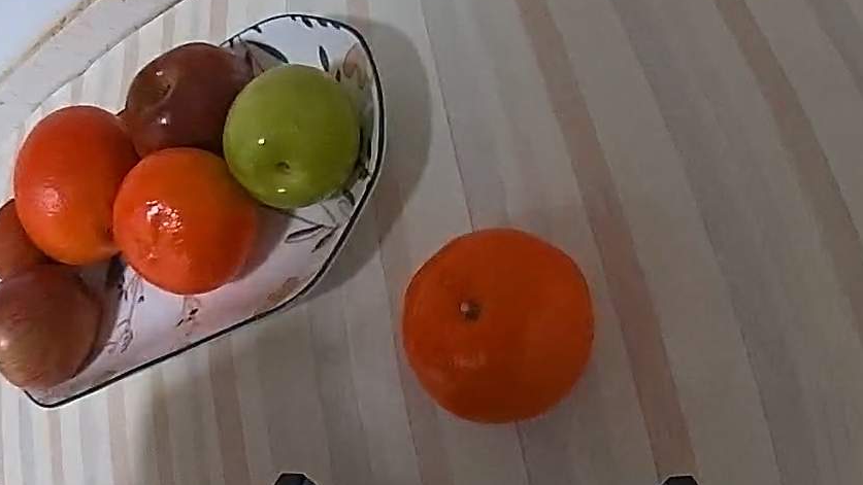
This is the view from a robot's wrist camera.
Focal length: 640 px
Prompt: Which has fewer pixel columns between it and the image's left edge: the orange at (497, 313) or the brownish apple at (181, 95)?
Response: The brownish apple.

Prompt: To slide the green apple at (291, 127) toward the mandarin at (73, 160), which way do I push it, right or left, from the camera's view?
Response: Left.

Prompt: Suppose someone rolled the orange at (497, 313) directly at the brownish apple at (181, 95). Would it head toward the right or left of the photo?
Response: Left.

